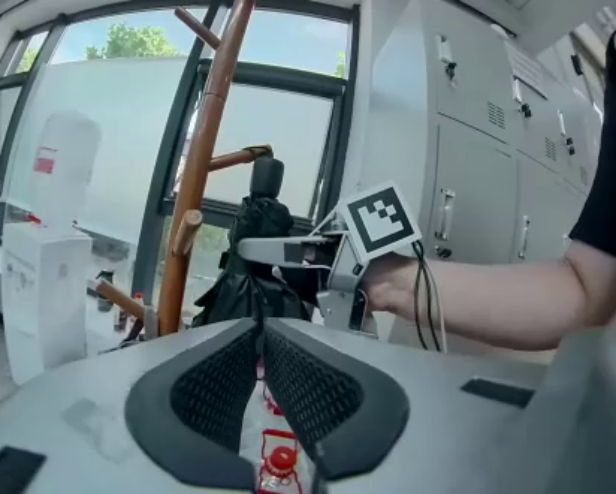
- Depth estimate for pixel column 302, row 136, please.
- About 120.0 cm from the camera.
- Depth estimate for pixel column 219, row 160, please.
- About 24.9 cm from the camera.
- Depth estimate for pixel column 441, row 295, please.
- About 24.0 cm from the camera.
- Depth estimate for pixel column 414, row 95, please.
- About 50.1 cm from the camera.
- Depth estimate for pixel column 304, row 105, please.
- About 116.5 cm from the camera.
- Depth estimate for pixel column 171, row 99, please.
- About 100.0 cm from the camera.
